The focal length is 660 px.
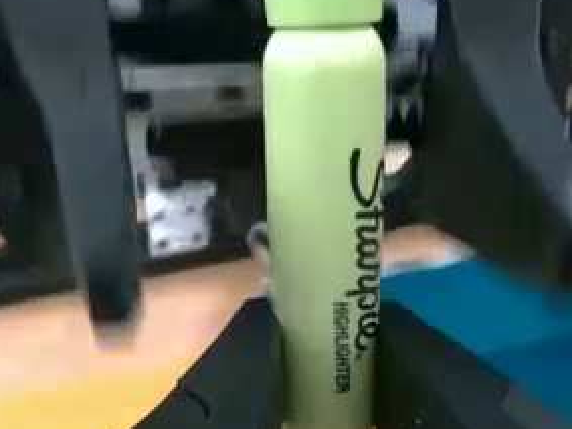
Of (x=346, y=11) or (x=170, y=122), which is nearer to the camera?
(x=346, y=11)

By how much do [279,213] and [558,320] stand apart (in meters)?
0.396

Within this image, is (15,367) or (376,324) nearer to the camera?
(376,324)

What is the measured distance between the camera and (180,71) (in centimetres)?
14.2

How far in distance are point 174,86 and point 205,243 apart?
0.417 m

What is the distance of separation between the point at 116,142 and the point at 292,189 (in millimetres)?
24

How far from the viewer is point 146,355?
460mm

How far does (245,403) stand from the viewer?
0.070 meters

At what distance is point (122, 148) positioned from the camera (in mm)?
85

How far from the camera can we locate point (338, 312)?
0.297 feet

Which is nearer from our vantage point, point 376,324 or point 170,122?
point 376,324

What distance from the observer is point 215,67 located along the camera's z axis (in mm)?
144

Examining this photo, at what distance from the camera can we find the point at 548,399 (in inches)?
15.48

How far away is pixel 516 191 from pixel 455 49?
3.3 cm

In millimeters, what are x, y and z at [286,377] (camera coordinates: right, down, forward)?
(0, 23, 94)

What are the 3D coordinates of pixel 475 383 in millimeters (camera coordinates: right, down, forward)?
(22, 19, 76)

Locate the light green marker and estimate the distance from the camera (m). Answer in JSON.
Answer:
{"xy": [324, 144], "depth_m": 0.084}

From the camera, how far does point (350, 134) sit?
3.29 inches
